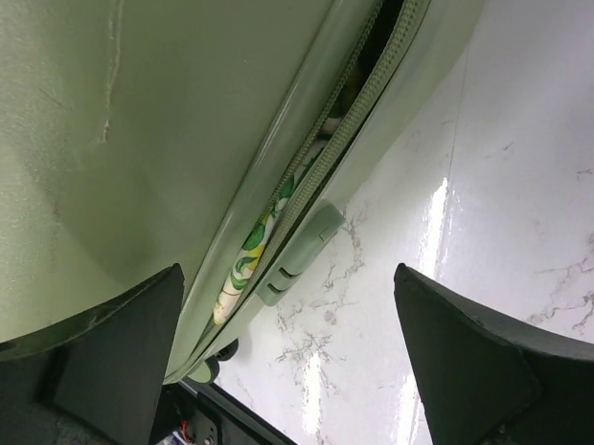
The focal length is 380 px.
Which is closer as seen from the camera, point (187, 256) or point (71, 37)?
point (71, 37)

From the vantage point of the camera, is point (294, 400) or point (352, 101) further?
point (294, 400)

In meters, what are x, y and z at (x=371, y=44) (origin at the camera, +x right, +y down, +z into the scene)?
(0.024, -0.058, 0.122)

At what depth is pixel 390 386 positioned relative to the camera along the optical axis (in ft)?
0.974

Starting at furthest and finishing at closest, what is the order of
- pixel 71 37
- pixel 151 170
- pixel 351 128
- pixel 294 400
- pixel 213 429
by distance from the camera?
pixel 213 429, pixel 294 400, pixel 351 128, pixel 151 170, pixel 71 37

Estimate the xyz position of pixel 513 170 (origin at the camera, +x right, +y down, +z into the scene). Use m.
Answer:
(0.120, -0.029, 0.208)

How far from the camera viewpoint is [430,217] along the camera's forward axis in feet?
0.802

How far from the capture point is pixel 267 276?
0.204m

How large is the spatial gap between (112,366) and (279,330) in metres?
0.285

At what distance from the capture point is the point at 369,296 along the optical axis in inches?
11.38

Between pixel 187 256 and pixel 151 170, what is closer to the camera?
pixel 151 170

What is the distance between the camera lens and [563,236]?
201 millimetres

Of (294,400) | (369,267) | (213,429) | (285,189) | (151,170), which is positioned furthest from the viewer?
(213,429)

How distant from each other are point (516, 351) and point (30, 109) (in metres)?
0.112

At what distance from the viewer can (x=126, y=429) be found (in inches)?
3.87

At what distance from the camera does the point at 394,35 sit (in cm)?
11.6

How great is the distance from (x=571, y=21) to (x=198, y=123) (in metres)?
0.187

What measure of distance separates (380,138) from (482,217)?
0.099m

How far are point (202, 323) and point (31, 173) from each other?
5.67 inches

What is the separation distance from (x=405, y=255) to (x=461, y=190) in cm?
5.9

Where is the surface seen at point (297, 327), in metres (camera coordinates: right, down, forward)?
(0.000, 0.098, 0.349)

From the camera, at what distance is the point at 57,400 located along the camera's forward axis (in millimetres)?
70

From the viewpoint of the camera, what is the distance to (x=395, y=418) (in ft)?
0.988
